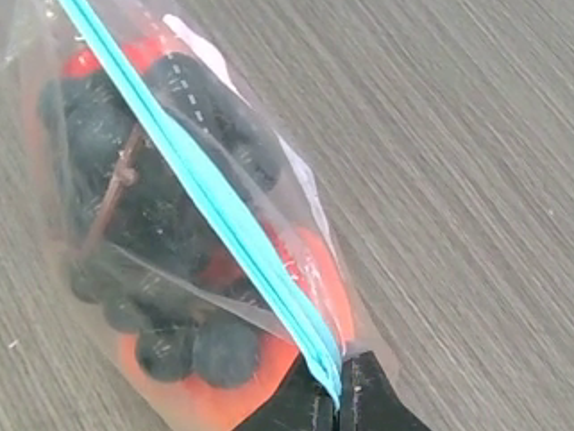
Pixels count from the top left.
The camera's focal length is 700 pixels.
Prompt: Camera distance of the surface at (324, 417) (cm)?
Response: 9.9

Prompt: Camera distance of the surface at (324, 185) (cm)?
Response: 34.3

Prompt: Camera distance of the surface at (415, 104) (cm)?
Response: 38.5

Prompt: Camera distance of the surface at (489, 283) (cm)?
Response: 33.0

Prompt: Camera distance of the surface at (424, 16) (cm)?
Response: 42.6

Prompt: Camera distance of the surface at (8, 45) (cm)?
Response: 35.0

